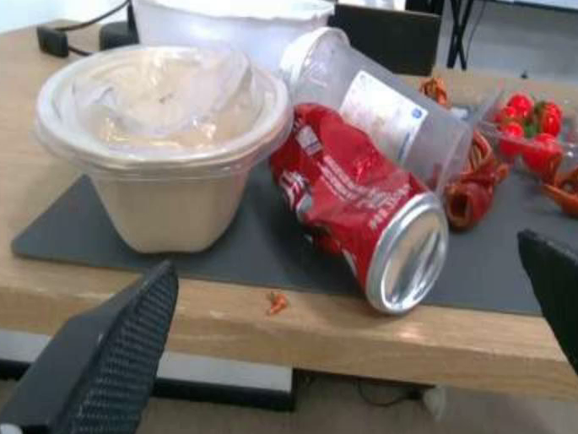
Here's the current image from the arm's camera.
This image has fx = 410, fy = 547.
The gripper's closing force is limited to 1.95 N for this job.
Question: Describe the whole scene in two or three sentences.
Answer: A wooden table holds a dark grey mat with a beige lidded bowl, a crumpled red can and a clear plastic cup tipped on its side. Small red items in a clear container and some reddish scraps lie to the right. Two black gripper fingers show at the left and right edges.

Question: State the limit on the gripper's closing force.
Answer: 1.95 N

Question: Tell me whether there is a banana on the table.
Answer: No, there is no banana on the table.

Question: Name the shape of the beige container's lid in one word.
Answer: Round

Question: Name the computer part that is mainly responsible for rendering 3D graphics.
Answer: The graphics card (GPU)

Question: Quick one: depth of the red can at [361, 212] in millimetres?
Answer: 210mm or so.

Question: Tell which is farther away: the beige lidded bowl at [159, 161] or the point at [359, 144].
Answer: That's the point at [359, 144].

